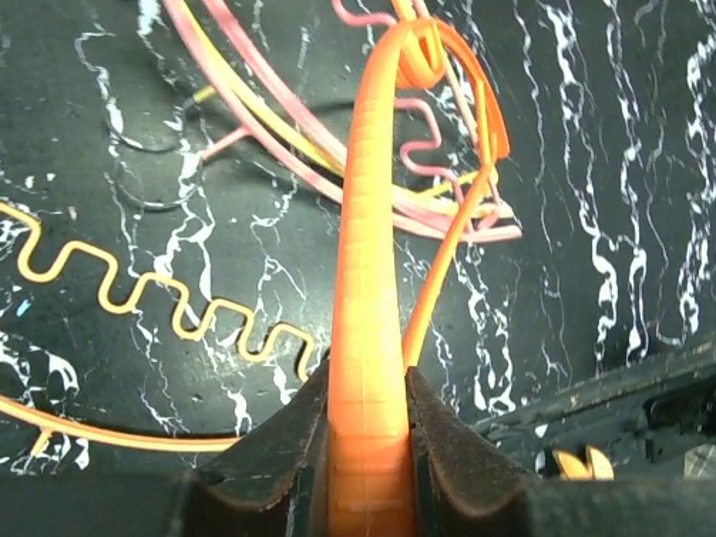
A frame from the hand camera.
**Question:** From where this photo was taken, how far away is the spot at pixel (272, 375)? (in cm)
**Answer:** approx. 40.5 centimetres

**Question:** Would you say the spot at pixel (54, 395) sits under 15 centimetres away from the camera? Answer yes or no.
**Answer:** no

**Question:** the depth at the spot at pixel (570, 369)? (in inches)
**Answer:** approx. 19.7 inches

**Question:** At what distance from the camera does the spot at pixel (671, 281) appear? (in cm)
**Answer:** approx. 53.6 centimetres

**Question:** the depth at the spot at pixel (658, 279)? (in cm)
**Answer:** approx. 53.0 centimetres

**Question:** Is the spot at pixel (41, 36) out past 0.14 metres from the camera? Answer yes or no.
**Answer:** yes

